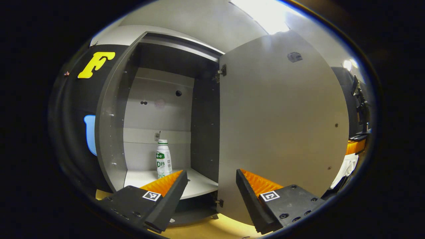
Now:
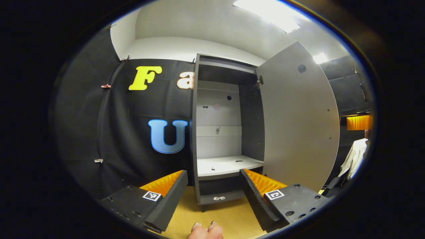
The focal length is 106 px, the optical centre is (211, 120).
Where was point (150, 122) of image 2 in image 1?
[85, 118]
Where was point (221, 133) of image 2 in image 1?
[163, 139]
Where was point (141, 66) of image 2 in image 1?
[98, 51]
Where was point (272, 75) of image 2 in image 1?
[243, 63]
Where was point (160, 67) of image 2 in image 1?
[113, 53]
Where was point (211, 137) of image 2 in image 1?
[148, 144]
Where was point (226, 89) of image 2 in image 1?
[177, 81]
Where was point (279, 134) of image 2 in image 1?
[243, 153]
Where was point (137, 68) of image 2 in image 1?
[94, 54]
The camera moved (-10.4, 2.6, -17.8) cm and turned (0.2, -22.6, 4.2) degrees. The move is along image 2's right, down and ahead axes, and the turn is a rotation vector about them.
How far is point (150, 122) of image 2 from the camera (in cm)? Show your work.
In image 1: (85, 118)
Lens distortion: too large to triangulate
Estimated depth ≈ 72.0 cm
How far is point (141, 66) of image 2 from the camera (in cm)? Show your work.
In image 1: (98, 51)
Lens distortion: too large to triangulate
Estimated depth ≈ 75.3 cm
